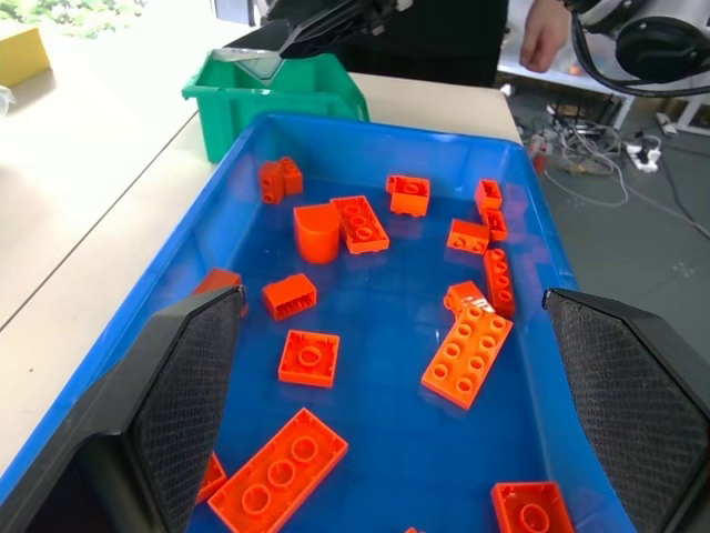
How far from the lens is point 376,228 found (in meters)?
0.334

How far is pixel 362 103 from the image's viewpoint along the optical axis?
46.7 centimetres

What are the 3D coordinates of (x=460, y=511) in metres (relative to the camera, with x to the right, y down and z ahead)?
(0.051, 0.112, 0.202)

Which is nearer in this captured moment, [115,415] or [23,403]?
[115,415]

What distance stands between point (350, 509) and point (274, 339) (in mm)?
106

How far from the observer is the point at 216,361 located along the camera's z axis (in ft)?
0.273

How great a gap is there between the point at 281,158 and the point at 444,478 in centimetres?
29.0

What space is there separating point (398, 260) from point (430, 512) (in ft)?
0.579

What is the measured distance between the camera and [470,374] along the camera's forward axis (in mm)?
244

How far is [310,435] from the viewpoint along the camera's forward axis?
21.2cm

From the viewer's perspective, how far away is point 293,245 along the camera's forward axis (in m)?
0.330

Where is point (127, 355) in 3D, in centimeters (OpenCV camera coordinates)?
(-3.5, 1.3, 6.7)

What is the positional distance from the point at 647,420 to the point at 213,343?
7.5 centimetres

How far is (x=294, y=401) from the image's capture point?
23.6 cm

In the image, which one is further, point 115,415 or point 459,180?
point 459,180

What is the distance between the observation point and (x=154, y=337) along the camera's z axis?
0.233ft

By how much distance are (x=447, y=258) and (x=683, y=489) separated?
0.907ft

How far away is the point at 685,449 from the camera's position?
0.198ft

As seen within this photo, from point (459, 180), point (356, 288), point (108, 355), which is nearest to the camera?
point (108, 355)

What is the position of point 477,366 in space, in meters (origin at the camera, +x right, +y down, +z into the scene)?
(0.070, 0.054, 0.245)

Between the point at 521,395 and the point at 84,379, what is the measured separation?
0.715ft

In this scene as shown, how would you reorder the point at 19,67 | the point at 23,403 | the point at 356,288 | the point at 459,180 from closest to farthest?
1. the point at 23,403
2. the point at 356,288
3. the point at 459,180
4. the point at 19,67

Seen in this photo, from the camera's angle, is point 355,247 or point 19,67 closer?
point 355,247
